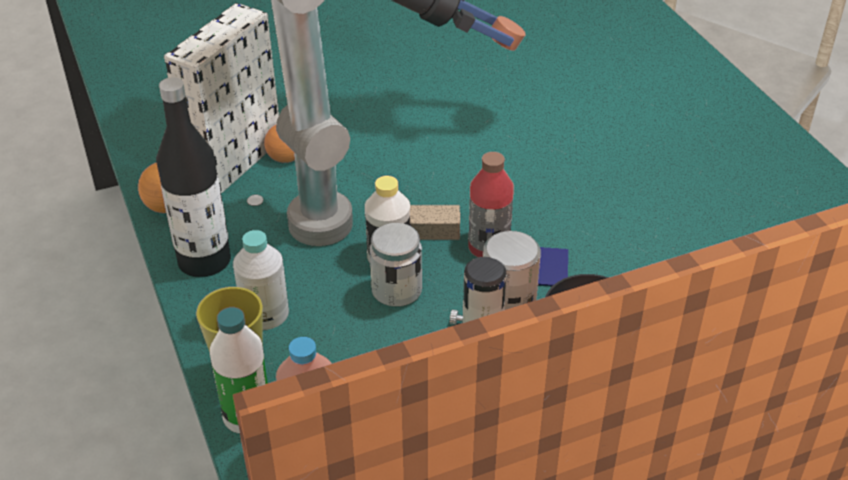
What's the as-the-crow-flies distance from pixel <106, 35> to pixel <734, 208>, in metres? 1.15 m
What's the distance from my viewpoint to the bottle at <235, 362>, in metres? 1.30 m
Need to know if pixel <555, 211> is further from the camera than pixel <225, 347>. Yes
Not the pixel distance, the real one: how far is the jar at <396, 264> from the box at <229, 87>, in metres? 0.39 m
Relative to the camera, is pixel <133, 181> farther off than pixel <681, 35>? No
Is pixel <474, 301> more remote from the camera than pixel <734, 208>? No
